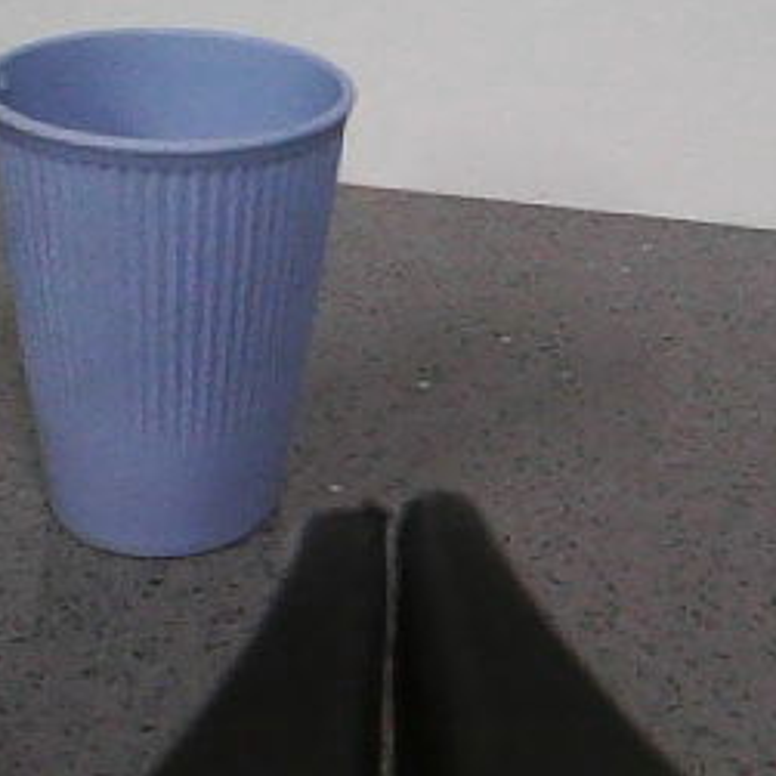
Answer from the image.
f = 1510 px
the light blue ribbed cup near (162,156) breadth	65 mm.
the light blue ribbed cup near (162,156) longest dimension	126 mm.
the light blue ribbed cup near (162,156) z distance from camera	295 mm.
